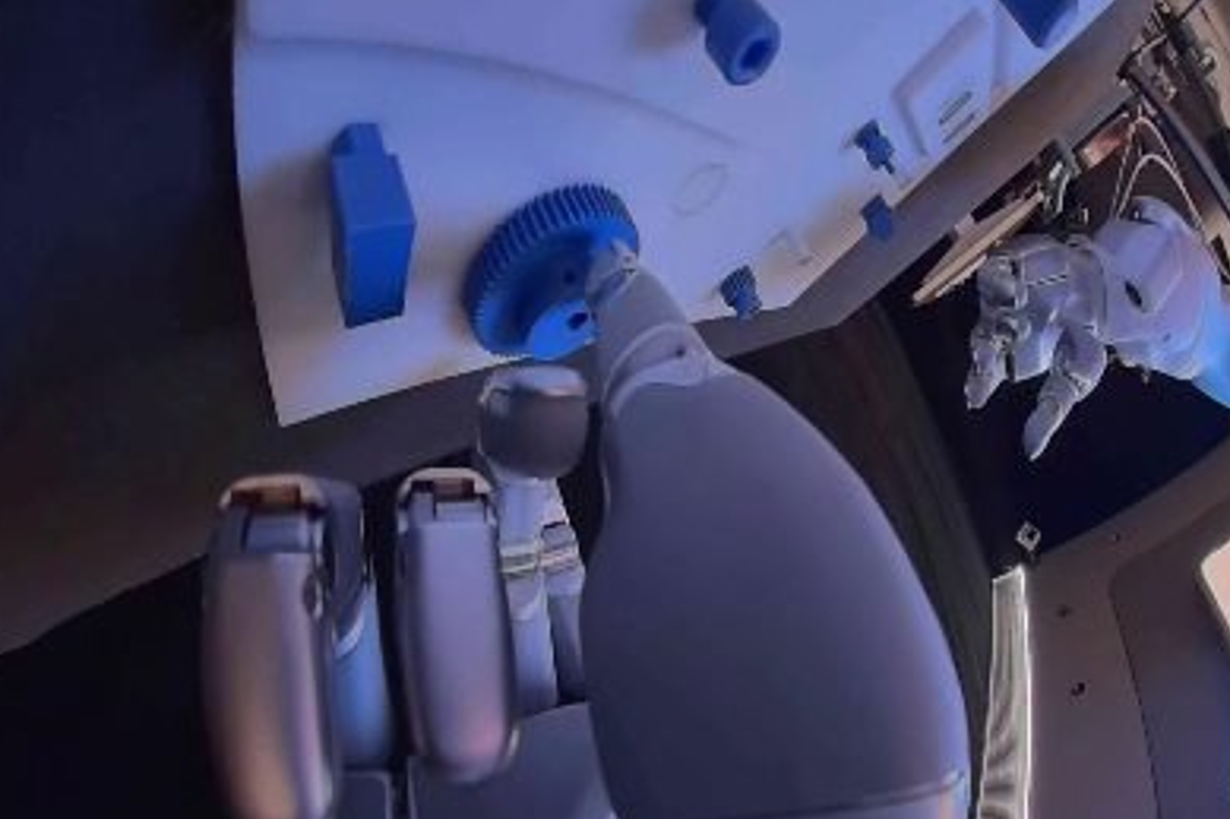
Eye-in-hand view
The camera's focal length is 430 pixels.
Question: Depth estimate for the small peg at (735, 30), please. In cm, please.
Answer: ~6.0 cm.

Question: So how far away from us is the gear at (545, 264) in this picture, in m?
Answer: ~0.117 m.

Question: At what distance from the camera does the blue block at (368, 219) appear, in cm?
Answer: ~5.8 cm.

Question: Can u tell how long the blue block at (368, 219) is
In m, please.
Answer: ~0.031 m.

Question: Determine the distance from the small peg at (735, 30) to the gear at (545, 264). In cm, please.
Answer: ~7.3 cm.

